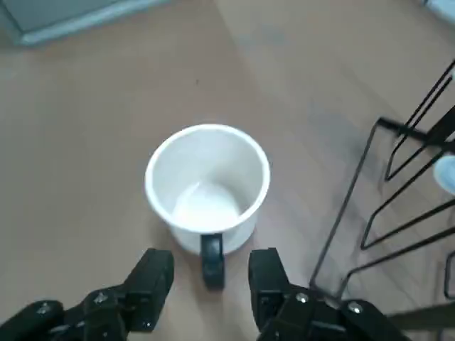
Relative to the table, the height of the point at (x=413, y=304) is 0.0 cm.
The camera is 26.5 cm above the table.
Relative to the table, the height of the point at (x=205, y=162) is 4.1 cm.
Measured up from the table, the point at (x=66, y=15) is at 2.6 cm.
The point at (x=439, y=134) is 1.8 cm above the table.
